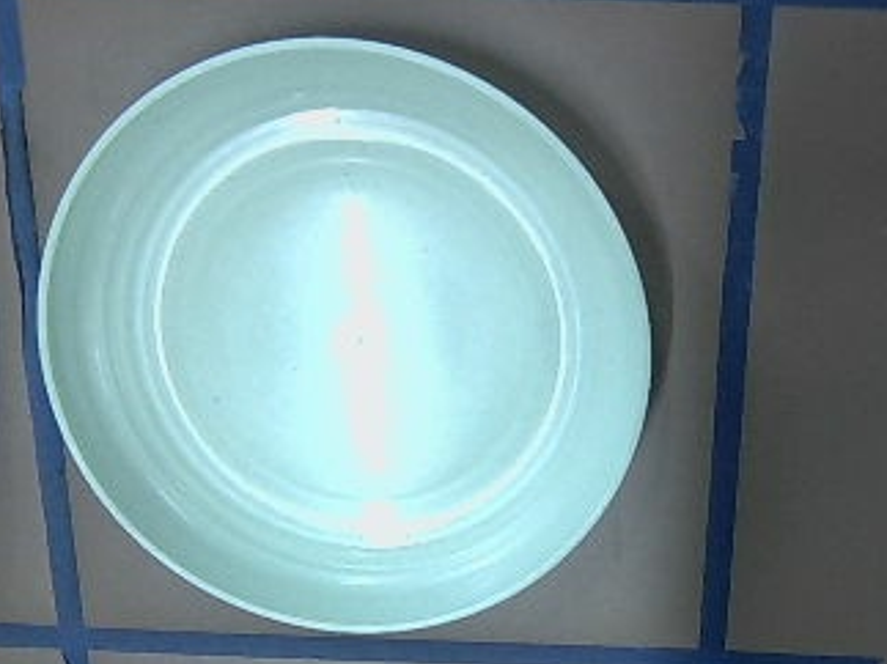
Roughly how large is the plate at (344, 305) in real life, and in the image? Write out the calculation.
Real size ≈ 19.6 cm
Opposite edges: (39, 334), (646, 334)
Size in the image = 646 - 39 = 607 px
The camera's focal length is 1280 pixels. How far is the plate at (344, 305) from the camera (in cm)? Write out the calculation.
Depth = focal length × real size / size in the image = 1280 × 19.6 / 607 = 41.3 cm
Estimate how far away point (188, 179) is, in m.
0.41
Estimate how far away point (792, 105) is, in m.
0.41
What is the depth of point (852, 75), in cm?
40.8
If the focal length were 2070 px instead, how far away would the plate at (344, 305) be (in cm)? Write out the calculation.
Depth = focal length × real size / size in the image = 2070 × 19.6 / 607 = 66.8 cm
